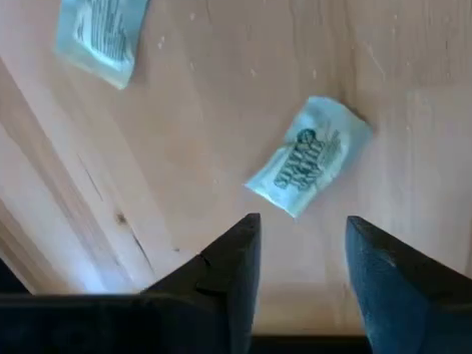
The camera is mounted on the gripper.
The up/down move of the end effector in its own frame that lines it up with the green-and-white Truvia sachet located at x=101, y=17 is 7.2 cm up.
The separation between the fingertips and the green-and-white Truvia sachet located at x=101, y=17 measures 11.9 cm.
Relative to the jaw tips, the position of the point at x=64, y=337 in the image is lower.
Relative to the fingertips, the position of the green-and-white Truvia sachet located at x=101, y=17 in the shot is higher.
